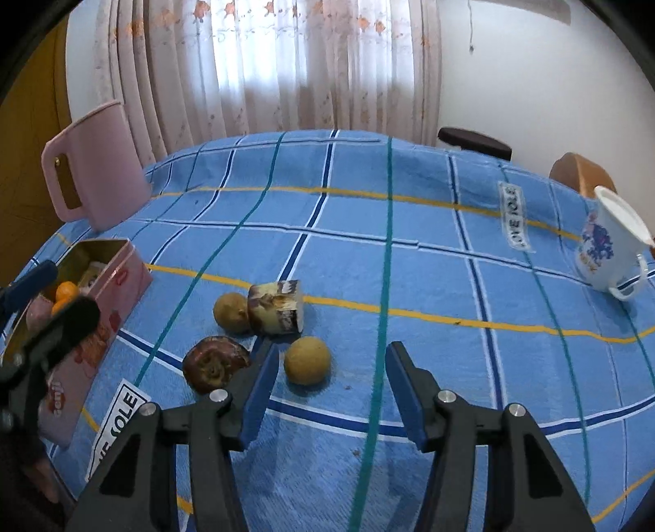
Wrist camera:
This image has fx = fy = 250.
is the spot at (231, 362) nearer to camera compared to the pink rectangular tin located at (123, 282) Yes.
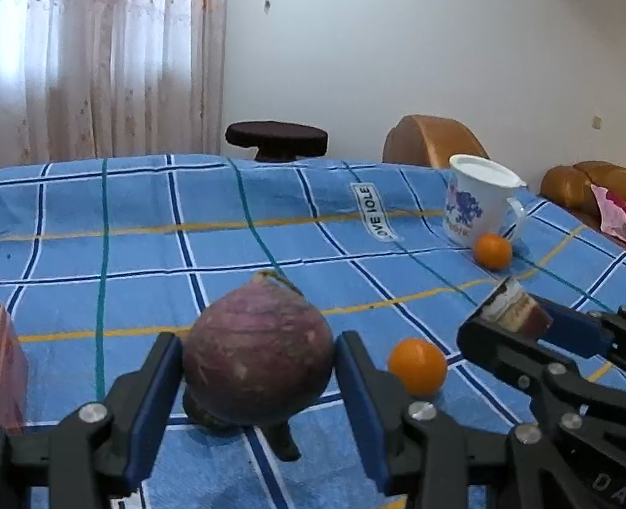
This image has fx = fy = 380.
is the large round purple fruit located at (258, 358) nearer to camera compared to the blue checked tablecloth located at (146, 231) Yes.
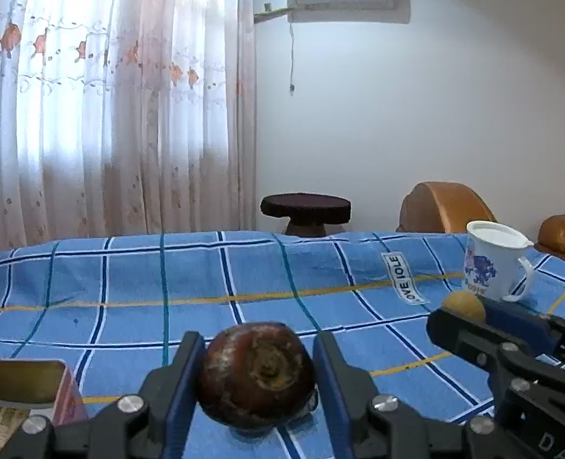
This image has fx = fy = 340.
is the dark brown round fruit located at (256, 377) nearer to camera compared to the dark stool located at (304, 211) Yes.
